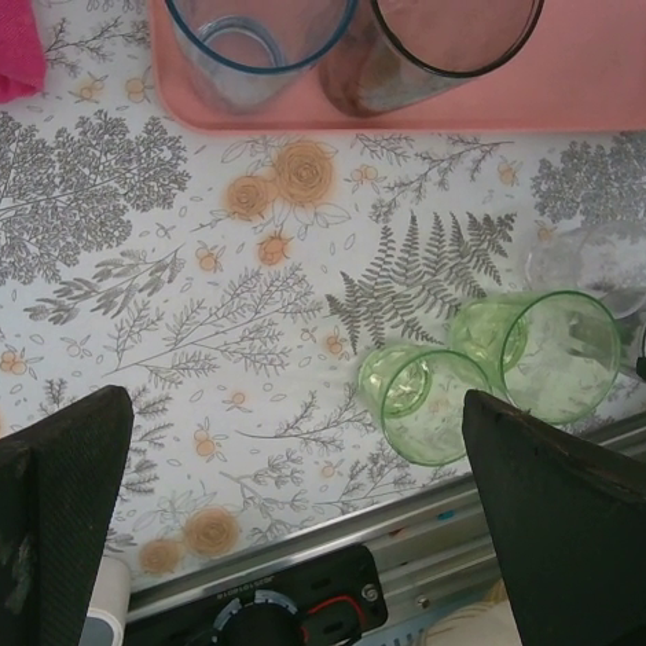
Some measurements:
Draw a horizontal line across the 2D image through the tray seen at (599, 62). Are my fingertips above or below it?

Below

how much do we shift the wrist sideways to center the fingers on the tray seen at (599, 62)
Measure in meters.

Right by 0.223 m

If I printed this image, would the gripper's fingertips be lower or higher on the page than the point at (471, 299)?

Lower

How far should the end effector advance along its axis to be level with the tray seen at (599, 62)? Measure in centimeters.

32.6 cm

